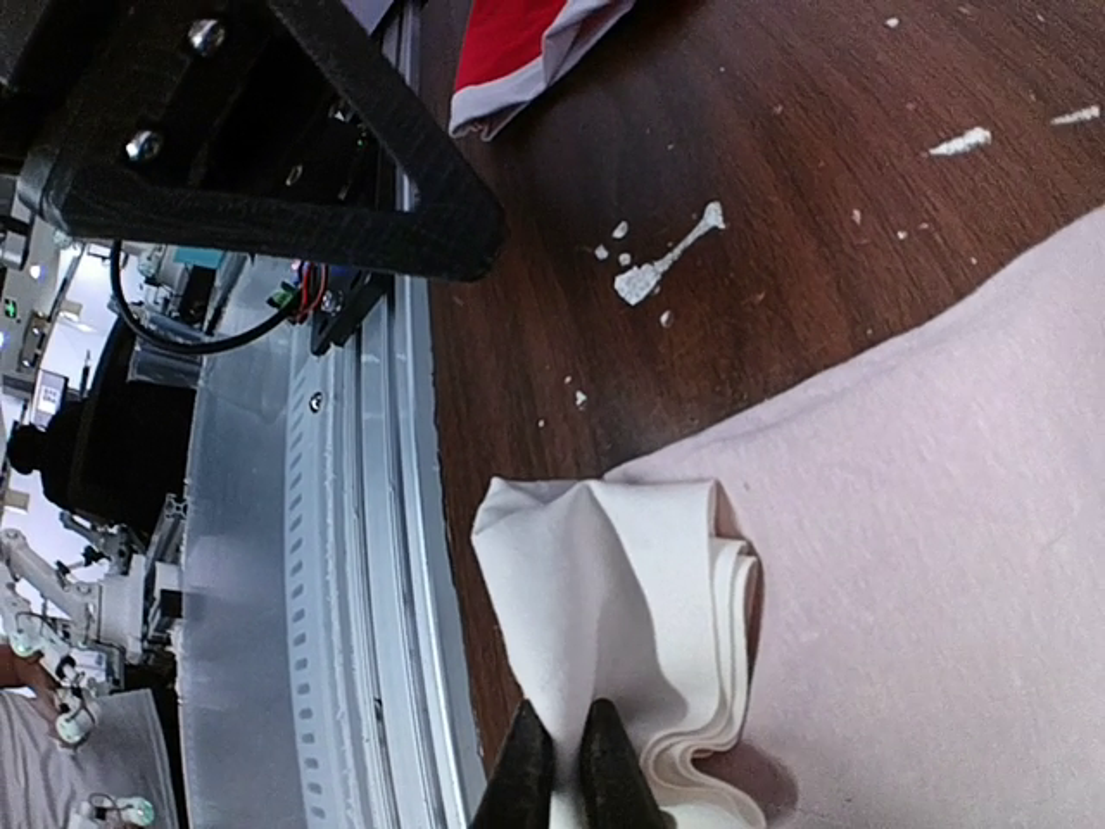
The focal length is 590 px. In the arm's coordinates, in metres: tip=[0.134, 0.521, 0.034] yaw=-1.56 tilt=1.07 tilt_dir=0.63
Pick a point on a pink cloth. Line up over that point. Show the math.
Pink cloth: at (915, 493)
Spot straight below the gripper: (636, 714)
Offset right in the image: about 0.058 m
Offset up in the image: about 0.032 m
Image right, in the arm's axes = (cos(yaw), sin(yaw)) = (cos(-1.56), sin(-1.56)) = (0.011, -1.000)
Image up, in the arm's axes = (-sin(yaw), cos(yaw)) = (1.000, 0.011)
Move = offset right * image right + offset up * image up = 0.058 * (0.011, -1.000) + 0.032 * (1.000, 0.011) = (0.033, -0.058) m
Goal = tip + move = (0.134, 0.521) + (0.033, -0.058) = (0.167, 0.463) m
Length of the move = sqrt(0.033^2 + (-0.058)^2) = 0.067 m
Already lined up (within 0.02 m)? 0.067 >= 0.02, so no
